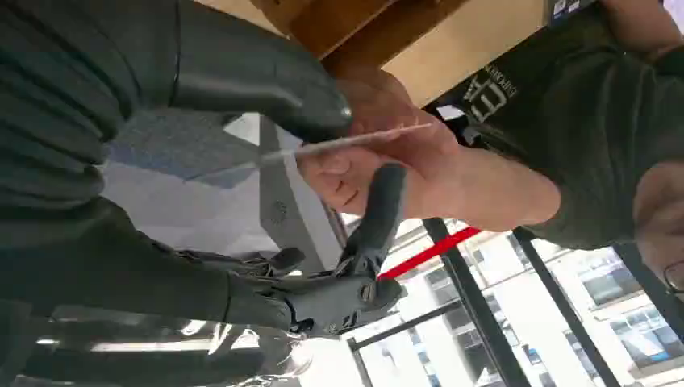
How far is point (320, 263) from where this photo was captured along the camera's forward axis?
1.244 metres

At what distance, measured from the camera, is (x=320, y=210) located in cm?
145.0

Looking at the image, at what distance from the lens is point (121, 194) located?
68.37 inches

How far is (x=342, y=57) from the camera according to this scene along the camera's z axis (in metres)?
0.288

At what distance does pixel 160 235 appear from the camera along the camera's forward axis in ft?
7.536

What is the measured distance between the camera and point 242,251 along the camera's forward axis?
3083 mm

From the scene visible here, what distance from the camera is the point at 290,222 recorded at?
1.320 meters

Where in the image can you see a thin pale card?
[347, 143]

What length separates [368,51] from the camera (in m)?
0.277
